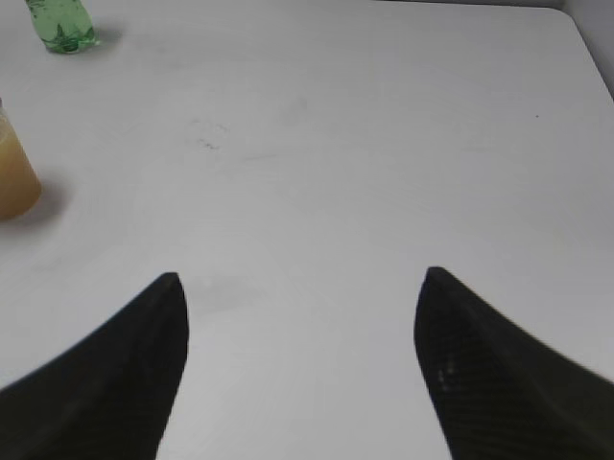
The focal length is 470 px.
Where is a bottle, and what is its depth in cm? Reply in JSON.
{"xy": [62, 23], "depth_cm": 53.2}
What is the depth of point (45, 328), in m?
0.341
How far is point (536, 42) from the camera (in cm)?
57.0
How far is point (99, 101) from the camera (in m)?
0.501
